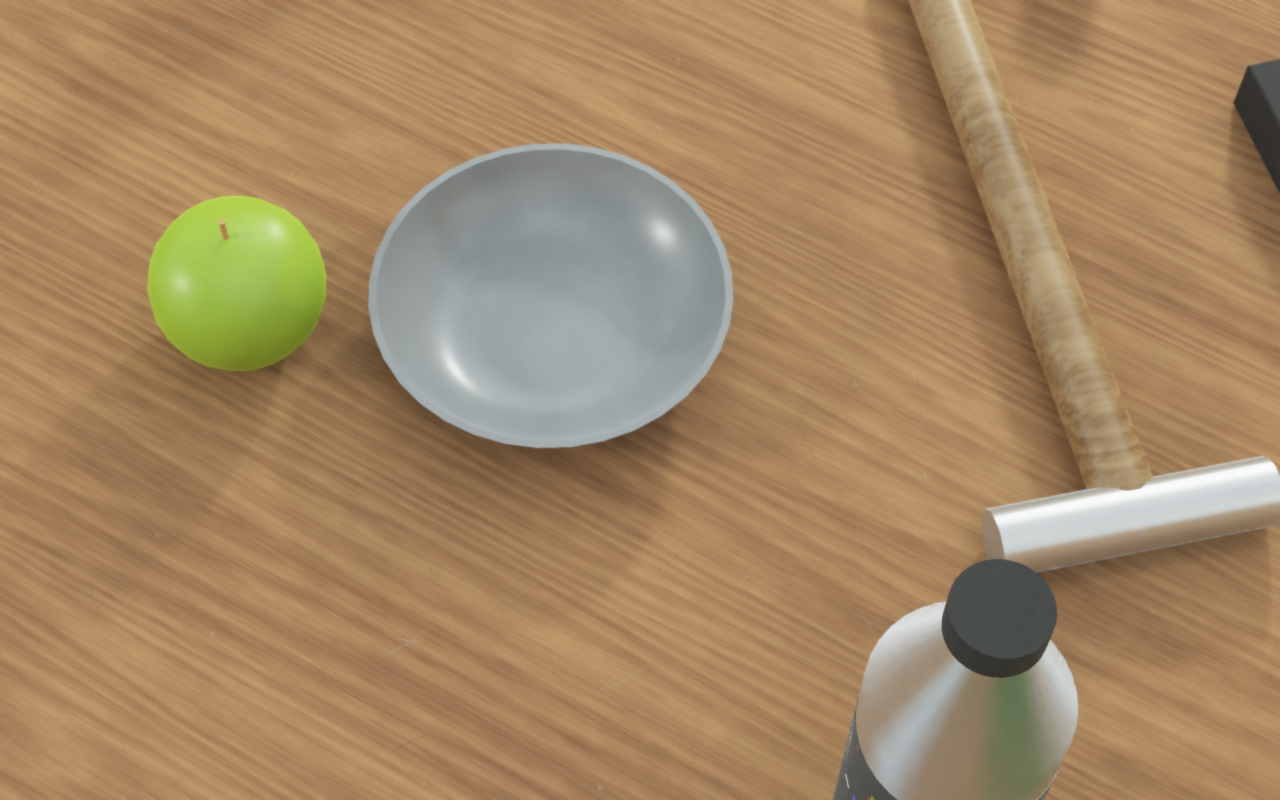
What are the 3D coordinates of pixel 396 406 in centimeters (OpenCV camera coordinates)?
(-9.6, 0.3, 87.1)

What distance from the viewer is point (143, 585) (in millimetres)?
830

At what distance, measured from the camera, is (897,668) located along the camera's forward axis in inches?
25.28

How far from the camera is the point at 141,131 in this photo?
93.9 cm

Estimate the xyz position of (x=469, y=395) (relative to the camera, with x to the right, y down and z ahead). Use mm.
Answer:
(-67, -2, 865)

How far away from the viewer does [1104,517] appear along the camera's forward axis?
0.82m

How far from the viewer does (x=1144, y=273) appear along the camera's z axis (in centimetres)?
90.8

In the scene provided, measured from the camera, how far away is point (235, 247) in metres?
0.83

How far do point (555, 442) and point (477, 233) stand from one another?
0.381 feet

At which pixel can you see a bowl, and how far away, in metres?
[550,295], 0.894 metres

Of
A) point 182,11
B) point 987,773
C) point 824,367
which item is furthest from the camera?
point 182,11

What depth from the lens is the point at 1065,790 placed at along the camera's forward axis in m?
0.79

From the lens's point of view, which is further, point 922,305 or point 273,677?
point 922,305

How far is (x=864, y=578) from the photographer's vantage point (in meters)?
0.83

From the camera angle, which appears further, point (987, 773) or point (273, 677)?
point (273, 677)

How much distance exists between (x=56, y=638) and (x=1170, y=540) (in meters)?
0.42

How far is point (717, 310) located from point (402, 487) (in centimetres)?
14.1

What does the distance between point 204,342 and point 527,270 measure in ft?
0.45
